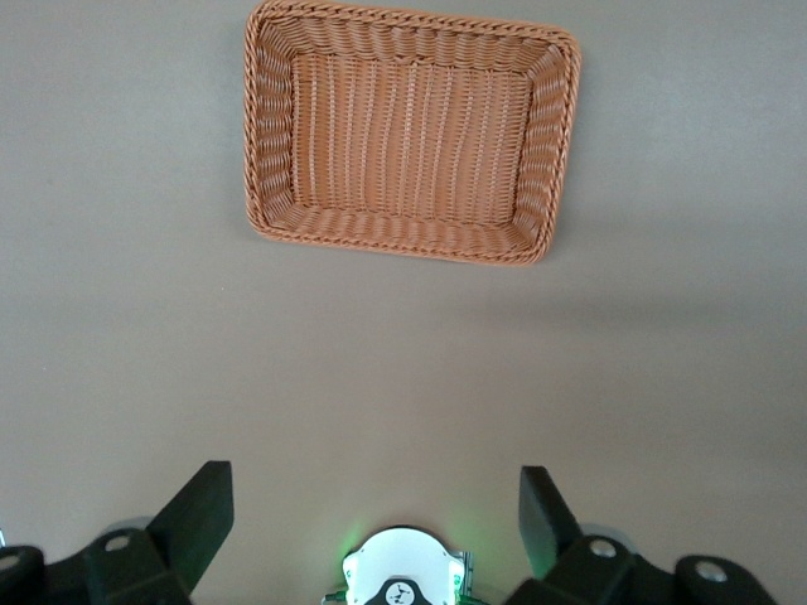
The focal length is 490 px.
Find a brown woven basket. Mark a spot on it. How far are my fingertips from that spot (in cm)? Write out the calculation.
Where the fingertips would meet: at (376, 492), depth: about 16.4 cm
Brown woven basket: at (407, 132), depth: about 57.4 cm
Forward = object depth - fingertip depth = 57.4 - 16.4 = 41.0 cm
Right of the fingertips: about 1.1 cm
Down from the fingertips: about -26.8 cm
Distance = sqrt(forward^2 + right^2 + down^2) = sqrt(41.0^2 + 1.1^2 + (-26.8)^2) = 49.0 cm
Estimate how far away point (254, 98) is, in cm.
51.7
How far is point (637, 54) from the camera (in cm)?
53.8
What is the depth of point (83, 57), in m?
0.563
